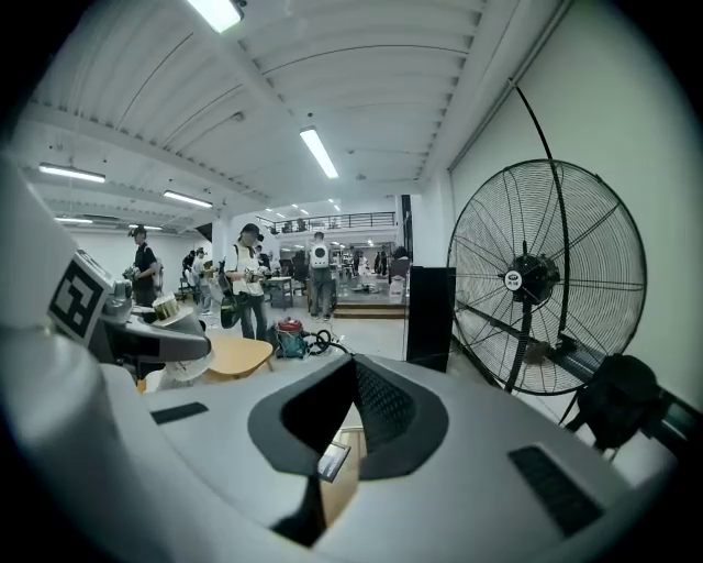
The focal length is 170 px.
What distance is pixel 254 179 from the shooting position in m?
2.919

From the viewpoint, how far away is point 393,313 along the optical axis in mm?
3263

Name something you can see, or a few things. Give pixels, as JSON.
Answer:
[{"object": "container", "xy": [167, 312]}]

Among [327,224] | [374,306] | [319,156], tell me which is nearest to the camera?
[319,156]

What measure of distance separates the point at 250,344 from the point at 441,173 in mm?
3445

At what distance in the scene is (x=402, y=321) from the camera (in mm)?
3033

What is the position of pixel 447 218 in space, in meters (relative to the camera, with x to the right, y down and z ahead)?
(1.449, -0.890, 2.381)

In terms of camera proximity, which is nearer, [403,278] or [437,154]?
[437,154]

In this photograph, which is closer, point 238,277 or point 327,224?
point 238,277

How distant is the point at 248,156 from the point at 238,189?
1.192m

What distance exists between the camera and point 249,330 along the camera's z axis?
1723mm

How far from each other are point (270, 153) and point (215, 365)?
2950 mm

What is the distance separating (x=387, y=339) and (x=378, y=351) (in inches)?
14.56

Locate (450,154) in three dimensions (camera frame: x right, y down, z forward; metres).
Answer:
(1.345, -1.706, 1.875)

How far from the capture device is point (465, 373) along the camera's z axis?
1.396 meters

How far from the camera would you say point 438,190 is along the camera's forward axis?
2.426 m

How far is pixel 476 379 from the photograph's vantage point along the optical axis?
49.81 inches

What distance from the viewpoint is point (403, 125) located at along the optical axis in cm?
175.3
